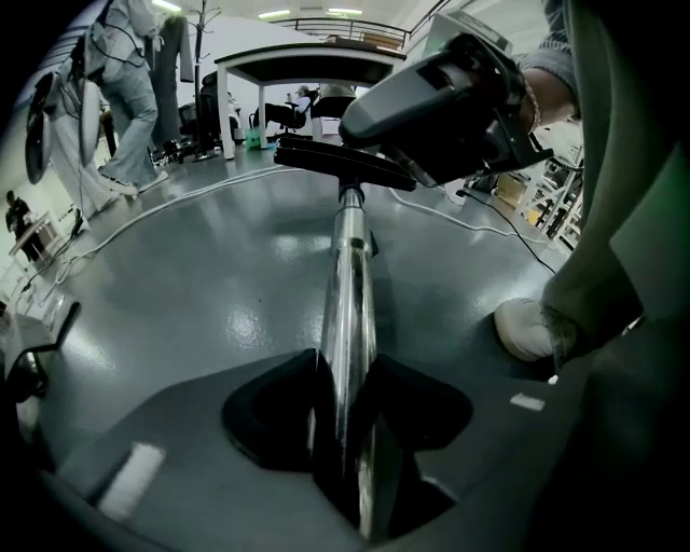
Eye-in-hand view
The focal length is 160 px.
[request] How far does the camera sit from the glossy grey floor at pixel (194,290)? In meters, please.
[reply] It's roughly 0.172 m from the lens.
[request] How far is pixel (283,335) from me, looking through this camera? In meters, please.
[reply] Pixel (283,335) sits about 0.152 m away.
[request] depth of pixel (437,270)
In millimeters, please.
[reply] Roughly 242 mm from the viewpoint.
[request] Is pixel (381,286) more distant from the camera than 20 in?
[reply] no
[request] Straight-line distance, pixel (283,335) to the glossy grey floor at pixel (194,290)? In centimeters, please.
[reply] About 14.7 cm.
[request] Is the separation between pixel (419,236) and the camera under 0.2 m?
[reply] no
